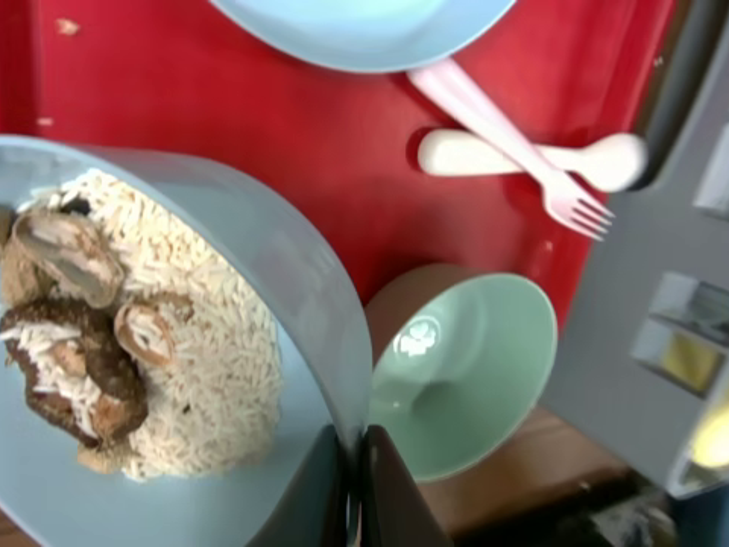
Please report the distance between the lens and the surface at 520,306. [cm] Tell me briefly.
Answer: About 26.0 cm from the camera.
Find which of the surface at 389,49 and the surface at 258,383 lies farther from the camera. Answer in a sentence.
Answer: That's the surface at 389,49.
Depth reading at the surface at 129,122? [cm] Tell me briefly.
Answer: Looks like 17.6 cm.
